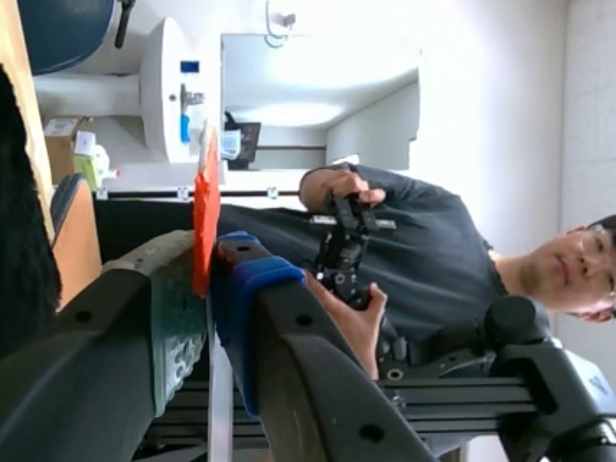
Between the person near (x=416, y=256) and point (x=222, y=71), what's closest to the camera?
person near (x=416, y=256)
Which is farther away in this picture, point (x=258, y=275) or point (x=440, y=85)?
point (x=440, y=85)
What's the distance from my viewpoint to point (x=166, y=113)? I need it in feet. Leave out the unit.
7.2
